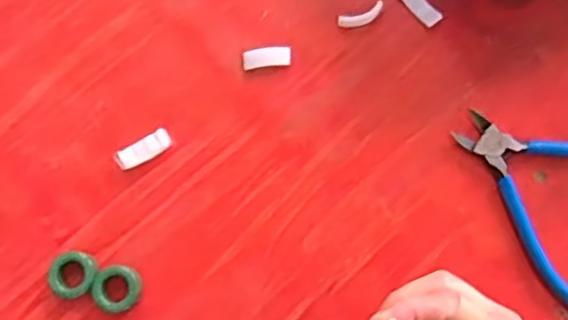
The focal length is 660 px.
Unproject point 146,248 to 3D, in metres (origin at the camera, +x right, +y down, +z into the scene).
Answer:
(-0.095, 0.061, 0.474)

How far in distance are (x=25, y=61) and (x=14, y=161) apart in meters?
0.08

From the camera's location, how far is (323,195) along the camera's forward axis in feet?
1.53

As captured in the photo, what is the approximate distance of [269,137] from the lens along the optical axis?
478mm

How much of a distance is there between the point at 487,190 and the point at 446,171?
1.23 inches

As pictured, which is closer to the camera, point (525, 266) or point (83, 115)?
point (525, 266)

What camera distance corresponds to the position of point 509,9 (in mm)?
476

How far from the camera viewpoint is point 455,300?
1.192 ft

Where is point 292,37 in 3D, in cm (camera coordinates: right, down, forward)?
(0.7, -8.9, 48.4)

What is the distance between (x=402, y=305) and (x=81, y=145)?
258 millimetres

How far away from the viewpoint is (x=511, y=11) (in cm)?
47.6

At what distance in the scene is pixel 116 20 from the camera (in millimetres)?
508

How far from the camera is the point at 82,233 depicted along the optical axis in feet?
1.57

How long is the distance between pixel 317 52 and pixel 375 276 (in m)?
0.17

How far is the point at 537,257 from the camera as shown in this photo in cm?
43.8

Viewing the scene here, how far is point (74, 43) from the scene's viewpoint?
0.51 meters

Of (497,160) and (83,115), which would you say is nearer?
(497,160)

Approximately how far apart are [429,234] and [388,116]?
0.09 metres

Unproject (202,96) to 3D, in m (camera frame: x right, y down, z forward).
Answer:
(-0.059, -0.046, 0.487)

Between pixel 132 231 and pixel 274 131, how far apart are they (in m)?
0.12
